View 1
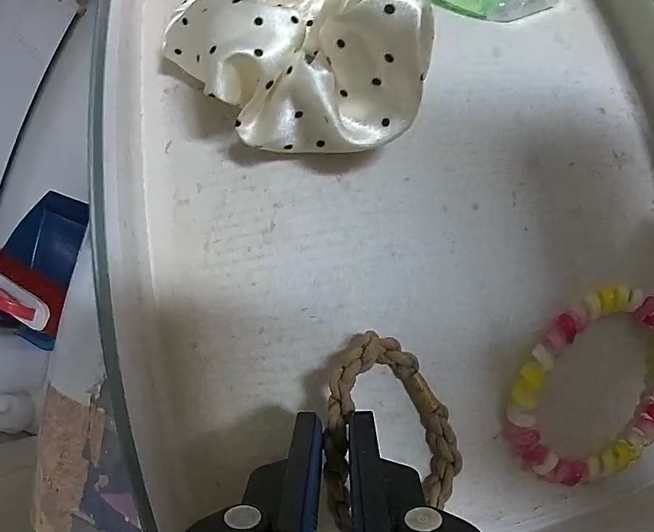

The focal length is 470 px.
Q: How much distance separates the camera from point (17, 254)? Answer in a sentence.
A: I'd say 0.706 m.
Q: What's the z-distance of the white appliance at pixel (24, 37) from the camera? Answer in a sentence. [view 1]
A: That's 0.679 m.
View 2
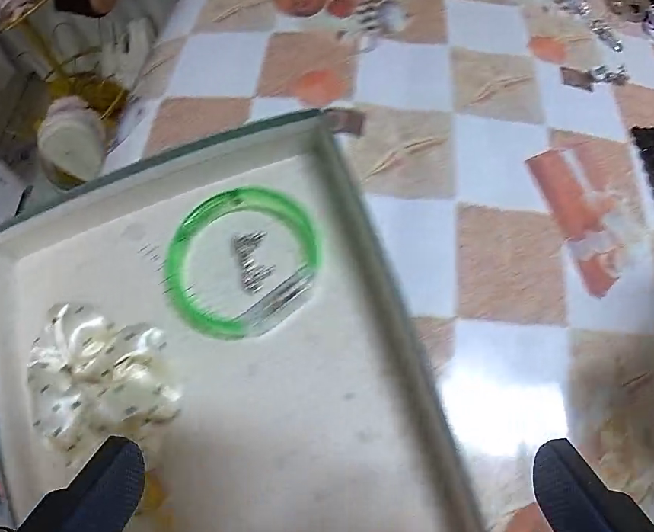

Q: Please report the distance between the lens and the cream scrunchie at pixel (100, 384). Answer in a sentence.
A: It's roughly 0.189 m from the lens.
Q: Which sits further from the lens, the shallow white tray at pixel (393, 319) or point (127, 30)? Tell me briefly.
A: Looks like point (127, 30).
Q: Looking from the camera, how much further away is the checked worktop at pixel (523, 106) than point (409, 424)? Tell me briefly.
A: Something like 0.073 m.
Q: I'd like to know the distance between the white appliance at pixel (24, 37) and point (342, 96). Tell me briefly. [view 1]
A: Estimated: 0.887 m.
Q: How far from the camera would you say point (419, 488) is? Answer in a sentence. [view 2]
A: It's 0.197 m away.
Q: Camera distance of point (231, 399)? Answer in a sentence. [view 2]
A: It's about 0.215 m away.
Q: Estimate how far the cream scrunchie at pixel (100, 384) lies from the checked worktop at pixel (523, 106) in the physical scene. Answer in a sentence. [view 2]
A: I'd say 0.296 m.
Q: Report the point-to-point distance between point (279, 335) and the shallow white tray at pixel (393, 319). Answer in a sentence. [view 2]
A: It's about 0.057 m.
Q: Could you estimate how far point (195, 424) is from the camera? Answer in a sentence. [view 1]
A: That's 0.140 m.
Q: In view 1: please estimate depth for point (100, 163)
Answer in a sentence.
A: It's roughly 0.124 m from the lens.
